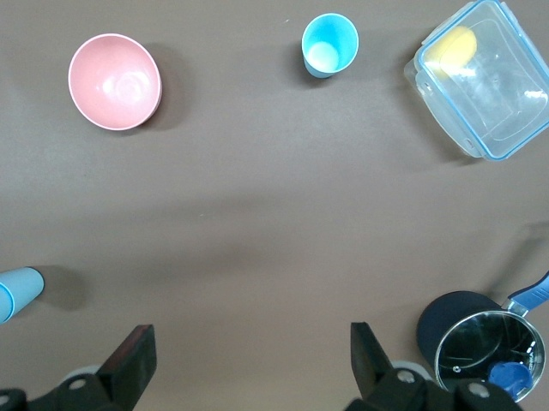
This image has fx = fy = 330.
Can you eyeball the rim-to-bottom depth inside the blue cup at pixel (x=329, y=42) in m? roughly 0.051 m
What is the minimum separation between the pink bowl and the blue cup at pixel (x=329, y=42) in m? roughly 0.212 m
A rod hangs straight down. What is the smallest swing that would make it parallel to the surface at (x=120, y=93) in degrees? roughly 76 deg
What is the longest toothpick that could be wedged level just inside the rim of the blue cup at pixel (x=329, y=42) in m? roughly 0.073 m
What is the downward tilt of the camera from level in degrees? roughly 80 deg
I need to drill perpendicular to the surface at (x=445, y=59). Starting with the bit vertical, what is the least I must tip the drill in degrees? roughly 18 deg
